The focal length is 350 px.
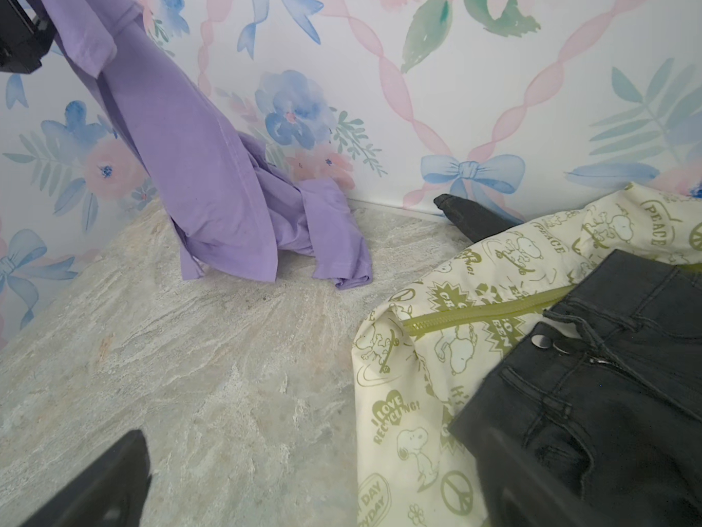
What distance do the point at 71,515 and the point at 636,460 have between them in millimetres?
373

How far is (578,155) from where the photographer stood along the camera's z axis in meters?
0.461

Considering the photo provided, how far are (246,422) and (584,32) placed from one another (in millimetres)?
550

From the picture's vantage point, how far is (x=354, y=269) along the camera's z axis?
0.527 m

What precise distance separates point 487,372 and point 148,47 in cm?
43.7

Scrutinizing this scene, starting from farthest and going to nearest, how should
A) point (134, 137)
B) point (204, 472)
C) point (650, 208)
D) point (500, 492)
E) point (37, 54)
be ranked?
point (650, 208), point (204, 472), point (134, 137), point (37, 54), point (500, 492)

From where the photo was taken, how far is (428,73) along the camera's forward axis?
0.459 metres

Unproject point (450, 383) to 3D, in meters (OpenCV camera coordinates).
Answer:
(0.092, 0.107, 0.348)

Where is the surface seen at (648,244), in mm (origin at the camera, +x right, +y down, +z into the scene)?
(328, -21, 424)

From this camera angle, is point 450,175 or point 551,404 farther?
point 450,175

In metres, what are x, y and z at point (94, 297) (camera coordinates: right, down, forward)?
(-0.470, 0.058, 0.587)

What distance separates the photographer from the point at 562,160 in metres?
0.474

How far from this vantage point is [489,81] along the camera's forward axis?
0.438 metres

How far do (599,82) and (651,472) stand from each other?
13.80 inches

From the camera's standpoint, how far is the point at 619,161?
0.449 meters

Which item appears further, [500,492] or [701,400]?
[701,400]

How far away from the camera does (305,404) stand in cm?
42.9

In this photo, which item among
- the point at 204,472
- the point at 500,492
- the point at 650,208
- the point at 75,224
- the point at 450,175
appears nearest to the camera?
the point at 500,492

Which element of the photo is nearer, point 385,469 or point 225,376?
point 385,469

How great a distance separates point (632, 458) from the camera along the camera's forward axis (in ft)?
0.979

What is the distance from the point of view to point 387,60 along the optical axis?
464 millimetres

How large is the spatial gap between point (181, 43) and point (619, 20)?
24.14 inches

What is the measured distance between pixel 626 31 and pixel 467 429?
15.32 inches
